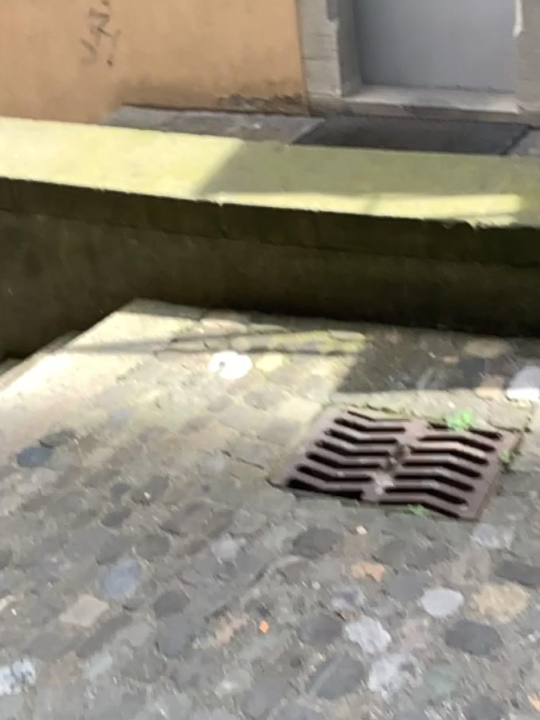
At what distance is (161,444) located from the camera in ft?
10.8

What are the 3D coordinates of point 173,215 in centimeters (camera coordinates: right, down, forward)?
(-29, -44, 386)

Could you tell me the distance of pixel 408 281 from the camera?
11.7ft

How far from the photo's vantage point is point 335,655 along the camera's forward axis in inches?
98.8

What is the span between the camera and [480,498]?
2917 mm

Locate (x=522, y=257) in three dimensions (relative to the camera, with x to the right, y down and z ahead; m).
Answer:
(0.67, -0.27, 3.40)

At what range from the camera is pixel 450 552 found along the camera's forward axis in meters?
2.75

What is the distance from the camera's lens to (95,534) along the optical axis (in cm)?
296

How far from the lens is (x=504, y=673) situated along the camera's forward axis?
2405 mm

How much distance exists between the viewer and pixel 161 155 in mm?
4093

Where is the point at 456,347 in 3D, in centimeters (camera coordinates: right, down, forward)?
(51, -3, 352)

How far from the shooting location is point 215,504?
3.02 metres
